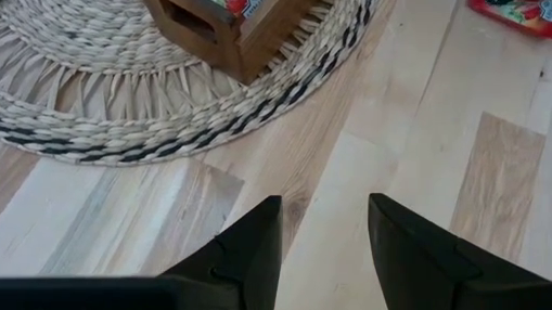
Up-down offset from the TCP line to the red tea sachet at (538, 13), per the wrist camera? Up 64 millimetres
What is the remaining forward travel for the fingers to reach the red tea sachet at (538, 13)? Around 196 millimetres
Say whether the arm needs to shift left or right to align with the red tea sachet at (538, 13). Right
